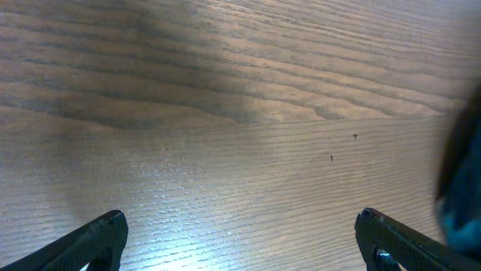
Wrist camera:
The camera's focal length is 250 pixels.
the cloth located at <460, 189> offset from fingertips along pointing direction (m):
0.160
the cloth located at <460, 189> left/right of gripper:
right
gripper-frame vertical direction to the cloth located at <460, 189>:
down
